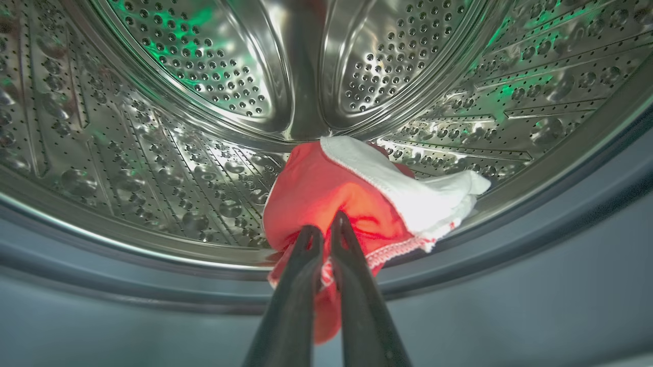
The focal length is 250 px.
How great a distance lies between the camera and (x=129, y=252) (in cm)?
16.2

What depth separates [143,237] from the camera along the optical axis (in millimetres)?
176

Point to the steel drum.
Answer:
(152, 152)

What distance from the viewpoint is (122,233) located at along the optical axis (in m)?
0.170

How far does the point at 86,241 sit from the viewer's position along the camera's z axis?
151mm

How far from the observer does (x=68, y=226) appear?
148 millimetres

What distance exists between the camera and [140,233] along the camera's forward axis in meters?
0.178

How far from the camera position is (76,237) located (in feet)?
0.490
